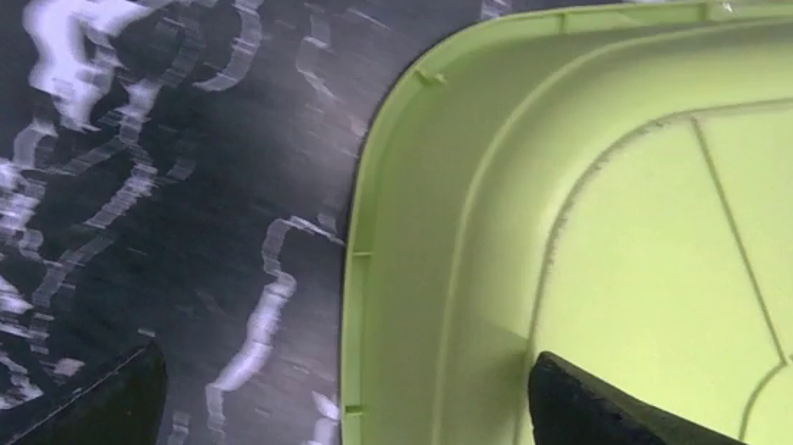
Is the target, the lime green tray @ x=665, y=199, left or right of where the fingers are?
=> right
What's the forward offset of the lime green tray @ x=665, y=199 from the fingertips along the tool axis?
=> 1 inch
